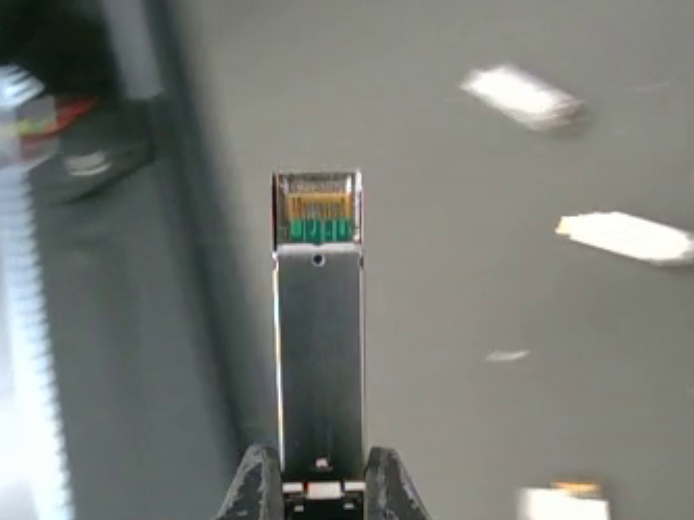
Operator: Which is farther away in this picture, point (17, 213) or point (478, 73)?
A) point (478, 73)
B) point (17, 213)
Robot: B
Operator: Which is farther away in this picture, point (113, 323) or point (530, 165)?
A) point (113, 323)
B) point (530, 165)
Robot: A
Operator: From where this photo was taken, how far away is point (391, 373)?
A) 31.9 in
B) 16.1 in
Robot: B
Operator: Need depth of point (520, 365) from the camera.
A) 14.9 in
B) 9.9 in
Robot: A
